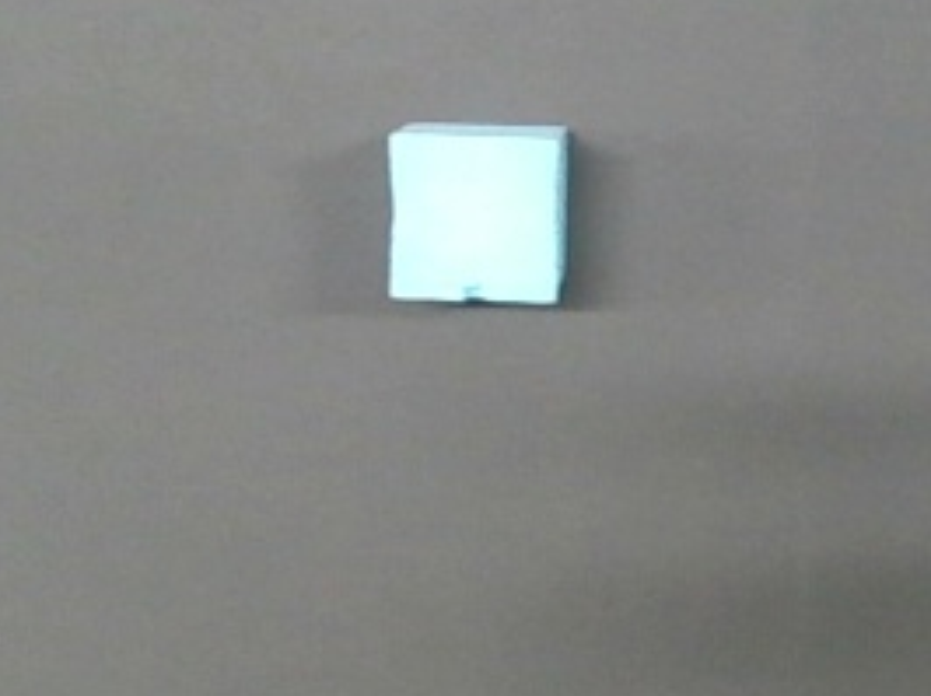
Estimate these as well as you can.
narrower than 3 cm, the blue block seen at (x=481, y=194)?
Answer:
No.
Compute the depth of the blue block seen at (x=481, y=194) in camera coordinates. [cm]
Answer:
Around 50.7 cm.
